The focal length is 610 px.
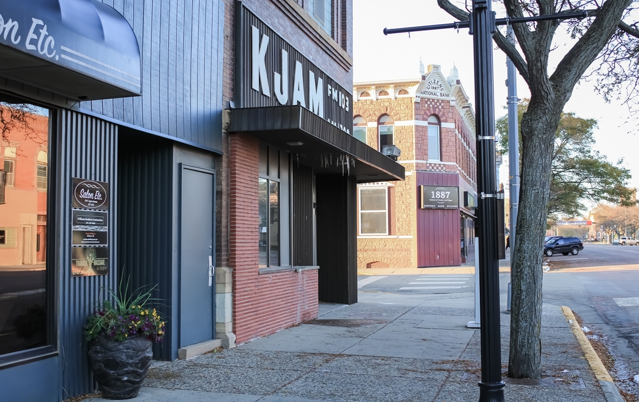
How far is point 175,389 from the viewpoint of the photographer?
6703 millimetres

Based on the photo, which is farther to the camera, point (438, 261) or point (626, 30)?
point (438, 261)

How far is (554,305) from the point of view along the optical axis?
15.8 meters

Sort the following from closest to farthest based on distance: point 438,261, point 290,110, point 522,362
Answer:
point 522,362 → point 290,110 → point 438,261

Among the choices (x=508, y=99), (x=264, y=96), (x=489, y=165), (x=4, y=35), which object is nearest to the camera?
(x=4, y=35)

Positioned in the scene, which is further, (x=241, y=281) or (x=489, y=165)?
(x=241, y=281)

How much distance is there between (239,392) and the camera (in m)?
6.64

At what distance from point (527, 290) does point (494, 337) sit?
1.75 m

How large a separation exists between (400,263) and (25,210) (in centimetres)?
2841

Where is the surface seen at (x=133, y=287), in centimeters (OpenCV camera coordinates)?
(-250, 117, 817)

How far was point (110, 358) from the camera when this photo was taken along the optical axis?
618 cm

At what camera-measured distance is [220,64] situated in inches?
367

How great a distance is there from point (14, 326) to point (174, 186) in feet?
9.70

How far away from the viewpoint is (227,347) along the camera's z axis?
29.6ft

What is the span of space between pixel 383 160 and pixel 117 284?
7.02m

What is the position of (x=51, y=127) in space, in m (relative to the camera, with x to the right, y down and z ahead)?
(-2.71, -0.75, 6.14)

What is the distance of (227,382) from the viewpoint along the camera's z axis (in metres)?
7.05

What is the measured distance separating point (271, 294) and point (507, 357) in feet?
13.1

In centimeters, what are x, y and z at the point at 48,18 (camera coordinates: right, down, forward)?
(-224, -152, 502)

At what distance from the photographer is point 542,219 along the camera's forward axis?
744 cm

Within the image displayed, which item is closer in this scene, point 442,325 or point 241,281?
point 241,281

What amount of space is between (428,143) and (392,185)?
10.7 ft

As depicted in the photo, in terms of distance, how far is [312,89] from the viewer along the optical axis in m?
12.6
